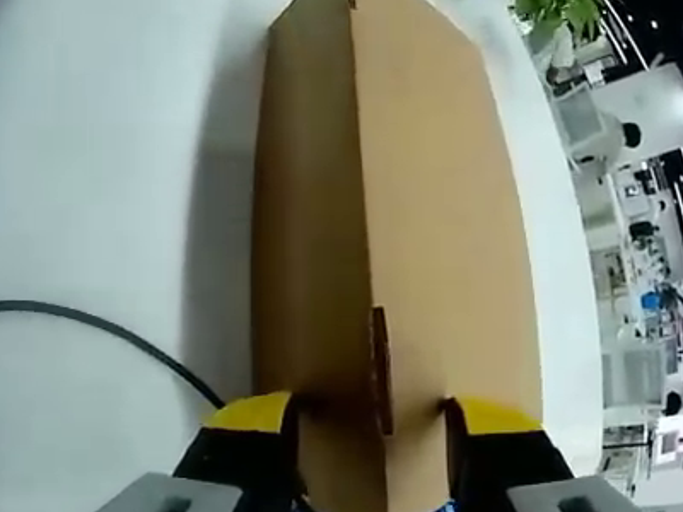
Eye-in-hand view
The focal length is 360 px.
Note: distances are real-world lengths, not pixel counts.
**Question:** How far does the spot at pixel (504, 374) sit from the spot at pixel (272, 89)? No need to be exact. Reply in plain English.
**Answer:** The actual distance between the spot at pixel (272, 89) and the spot at pixel (504, 374) is close to 0.20 m.

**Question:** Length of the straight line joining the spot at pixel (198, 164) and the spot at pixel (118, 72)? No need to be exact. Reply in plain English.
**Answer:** As the crow flies, the spot at pixel (198, 164) to the spot at pixel (118, 72) is 0.07 m.

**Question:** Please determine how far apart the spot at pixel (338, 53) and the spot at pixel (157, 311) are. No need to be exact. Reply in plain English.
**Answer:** The actual distance between the spot at pixel (338, 53) and the spot at pixel (157, 311) is close to 0.14 m.

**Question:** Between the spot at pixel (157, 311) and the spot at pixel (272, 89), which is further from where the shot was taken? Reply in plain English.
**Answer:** Given the spot at pixel (272, 89) and the spot at pixel (157, 311), the farther one from the lens is the spot at pixel (272, 89).

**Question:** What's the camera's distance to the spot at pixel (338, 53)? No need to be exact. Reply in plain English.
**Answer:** The camera is separated from the spot at pixel (338, 53) by 0.14 m.

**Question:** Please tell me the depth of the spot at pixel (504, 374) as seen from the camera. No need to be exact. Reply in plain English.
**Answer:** The range from the camera to the spot at pixel (504, 374) is 0.15 m.

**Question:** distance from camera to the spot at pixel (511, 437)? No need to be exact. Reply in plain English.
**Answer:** The spot at pixel (511, 437) has a depth from the camera of 0.08 m.

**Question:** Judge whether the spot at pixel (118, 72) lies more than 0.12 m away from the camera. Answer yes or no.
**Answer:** Yes.

